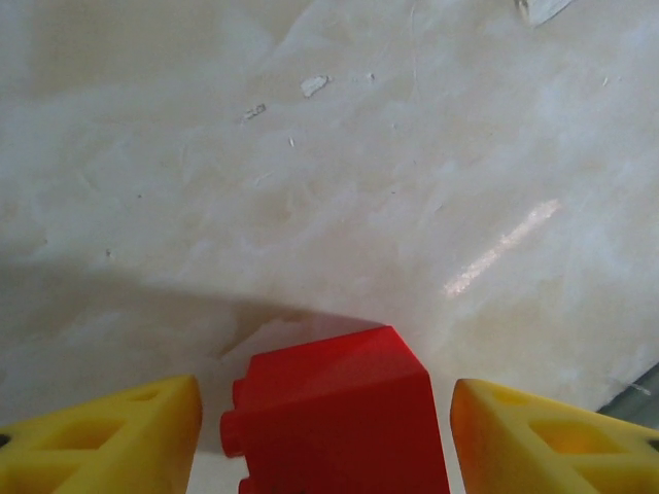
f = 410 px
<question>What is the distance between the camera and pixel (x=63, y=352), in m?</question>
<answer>0.104 m</answer>
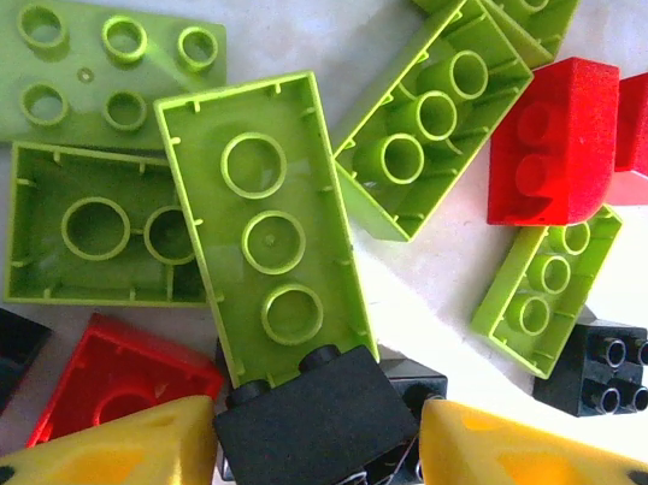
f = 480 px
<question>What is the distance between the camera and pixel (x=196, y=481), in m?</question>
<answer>0.075 m</answer>
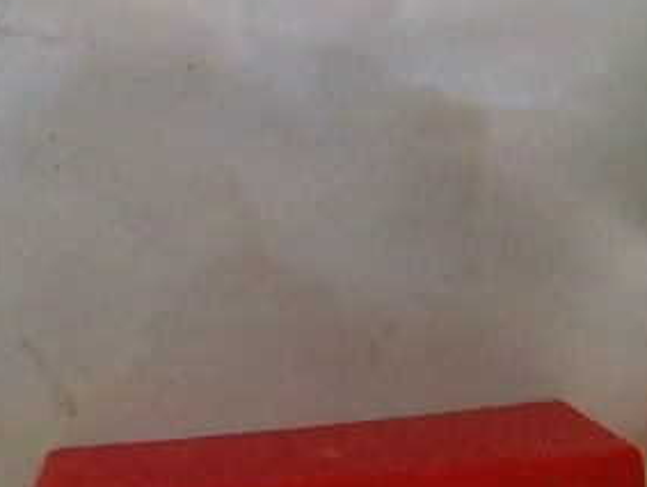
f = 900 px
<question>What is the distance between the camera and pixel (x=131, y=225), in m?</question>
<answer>0.106 m</answer>
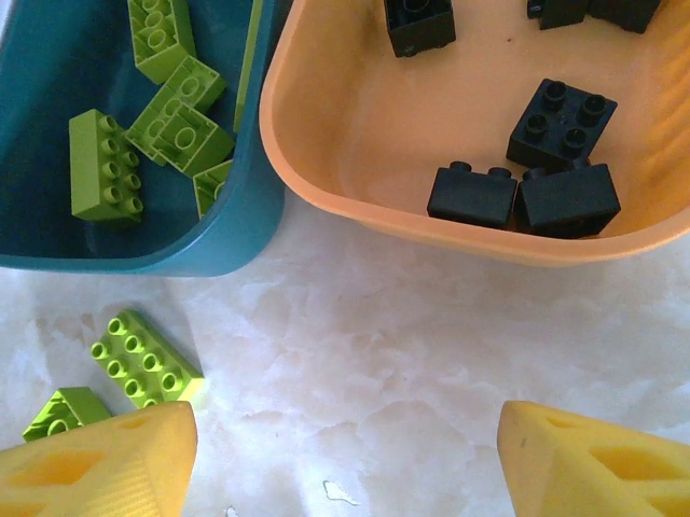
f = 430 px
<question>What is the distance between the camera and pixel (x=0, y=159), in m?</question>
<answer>0.224 m</answer>
